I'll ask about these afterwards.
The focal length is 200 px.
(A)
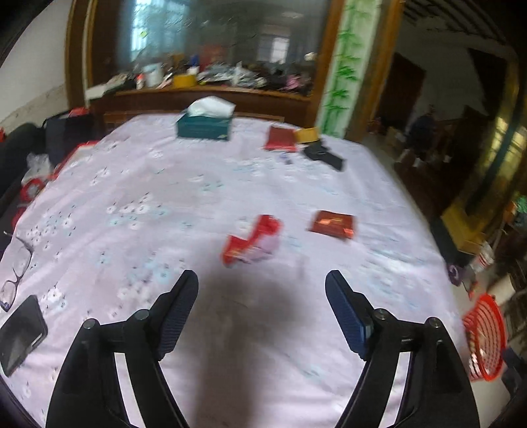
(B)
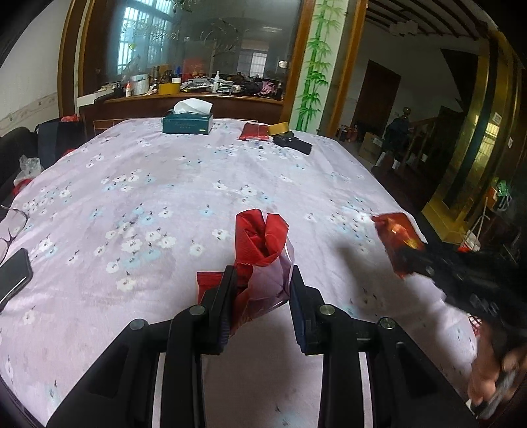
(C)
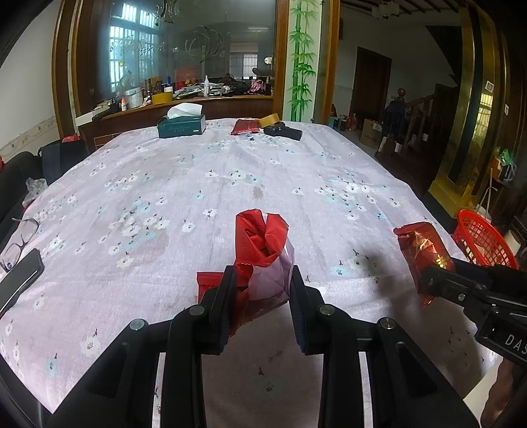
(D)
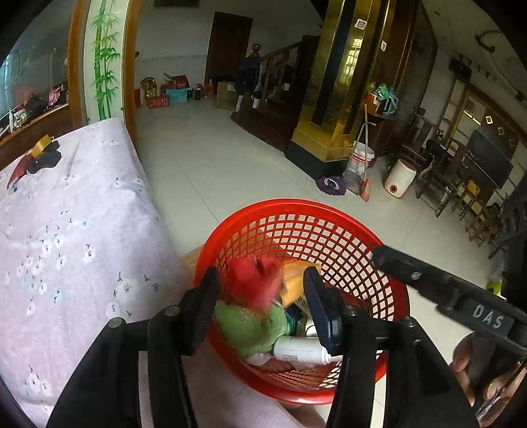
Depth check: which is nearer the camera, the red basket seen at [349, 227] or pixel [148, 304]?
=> Pixel [148, 304]
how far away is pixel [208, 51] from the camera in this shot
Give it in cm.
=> 307.7 centimetres
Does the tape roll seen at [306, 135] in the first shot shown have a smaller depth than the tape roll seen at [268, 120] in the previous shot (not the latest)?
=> Yes
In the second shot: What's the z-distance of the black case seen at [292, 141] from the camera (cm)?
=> 55.2 centimetres
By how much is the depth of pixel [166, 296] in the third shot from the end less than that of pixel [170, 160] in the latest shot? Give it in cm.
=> 154.4 centimetres
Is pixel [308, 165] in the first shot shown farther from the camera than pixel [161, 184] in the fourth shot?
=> No
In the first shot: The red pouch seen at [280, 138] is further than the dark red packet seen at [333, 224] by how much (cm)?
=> 22.6 centimetres
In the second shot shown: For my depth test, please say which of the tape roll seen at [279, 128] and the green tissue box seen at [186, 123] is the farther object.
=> The tape roll
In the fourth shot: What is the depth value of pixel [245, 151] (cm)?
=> 203.0 centimetres
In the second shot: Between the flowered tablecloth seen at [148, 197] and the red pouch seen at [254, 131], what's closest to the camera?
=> The flowered tablecloth
